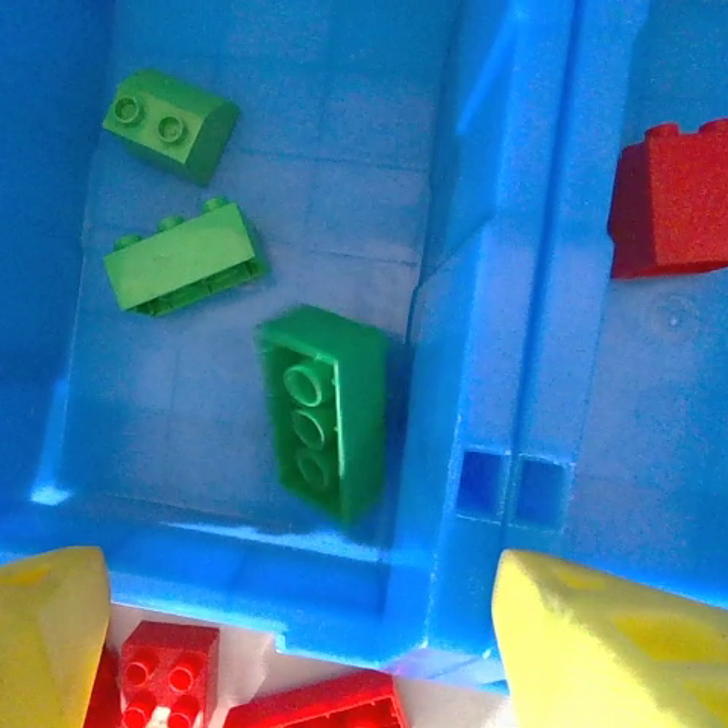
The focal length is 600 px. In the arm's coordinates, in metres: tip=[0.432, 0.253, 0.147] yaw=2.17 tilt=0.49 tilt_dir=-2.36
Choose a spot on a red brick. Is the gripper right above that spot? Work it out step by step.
Red brick: at (690, 199)
Spot straight below the gripper: (330, 471)
Error right in the image ≈ 0.108 m
Error up in the image ≈ 0.085 m
Image right, in the arm's axes = (cos(yaw), sin(yaw)) = (cos(2.17), sin(2.17)) = (-0.564, 0.826)
Image up, in the arm's axes = (-sin(yaw), cos(yaw)) = (-0.826, -0.564)
Move = error right × image right + error up × image up = 0.108 × (-0.564, 0.826) + 0.085 × (-0.826, -0.564) = (-0.131, 0.041) m
Target = tip + move = (0.432, 0.253) + (-0.131, 0.041) = (0.301, 0.294) m
Length of the move = √((-0.131)² + 0.041²) = 0.137 m
Lined up (within 0.02 m)? 0.137 ≥ 0.02, so no
